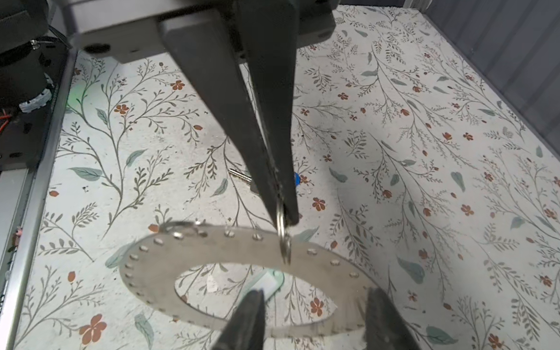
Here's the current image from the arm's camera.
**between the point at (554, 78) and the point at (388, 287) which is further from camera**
point at (554, 78)

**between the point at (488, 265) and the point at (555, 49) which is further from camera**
point at (555, 49)

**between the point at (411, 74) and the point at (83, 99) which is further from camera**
point at (411, 74)

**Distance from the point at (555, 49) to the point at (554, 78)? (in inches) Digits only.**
1.9

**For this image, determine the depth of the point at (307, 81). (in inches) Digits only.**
20.2

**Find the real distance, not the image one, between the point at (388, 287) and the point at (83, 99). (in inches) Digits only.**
16.5

